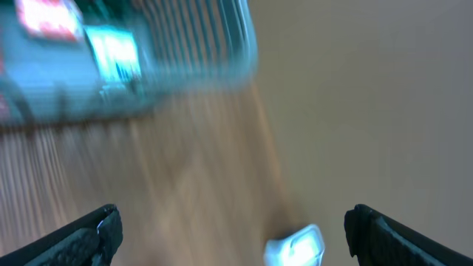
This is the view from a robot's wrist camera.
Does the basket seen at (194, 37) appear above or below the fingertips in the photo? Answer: Above.
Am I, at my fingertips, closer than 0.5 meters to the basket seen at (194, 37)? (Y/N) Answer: Y.
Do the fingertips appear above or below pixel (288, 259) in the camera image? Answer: Above.
